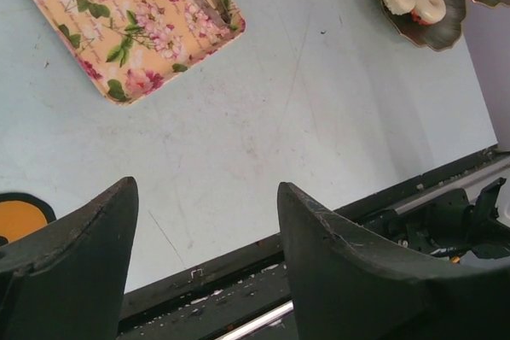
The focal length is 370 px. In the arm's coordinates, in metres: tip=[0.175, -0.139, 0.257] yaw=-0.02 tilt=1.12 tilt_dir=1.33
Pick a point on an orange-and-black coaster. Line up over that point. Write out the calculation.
Orange-and-black coaster: pixel (12, 213)
Going straight down, the gripper lands at: (105, 206)
Gap right in the image ~ -0.086 m
Gap up in the image ~ -0.008 m
Image right, in the arm's axes = (cos(yaw), sin(yaw)) = (cos(-0.02), sin(-0.02)) = (1.000, -0.020)
Image up, in the arm's axes = (-sin(yaw), cos(yaw)) = (0.020, 1.000)
Move = gap right * image right + gap up * image up = -0.086 * (1.000, -0.020) + (-0.008) * (0.020, 1.000) = (-0.086, -0.006) m
Goal = tip + move = (0.175, -0.139) + (-0.086, -0.006) = (0.089, -0.145) m
Distance to move = sqrt((-0.086)**2 + (-0.006)**2) = 0.086 m
Lined up before the move (within 0.02 m)? 0.086 >= 0.02, so no
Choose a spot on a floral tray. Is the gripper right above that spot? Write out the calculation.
Floral tray: pixel (133, 26)
Going straight down, the gripper lands at: (105, 206)
Gap right in the image ~ 0.021 m
Gap up in the image ~ 0.203 m
Image right, in the arm's axes = (cos(yaw), sin(yaw)) = (cos(-0.02), sin(-0.02)) = (1.000, -0.020)
Image up, in the arm's axes = (-sin(yaw), cos(yaw)) = (0.020, 1.000)
Move = gap right * image right + gap up * image up = 0.021 * (1.000, -0.020) + 0.203 * (0.020, 1.000) = (0.025, 0.203) m
Goal = tip + move = (0.175, -0.139) + (0.025, 0.203) = (0.200, 0.064) m
Distance to move = sqrt(0.025**2 + 0.203**2) = 0.205 m
Lined up (within 0.02 m)? 0.205 >= 0.02, so no
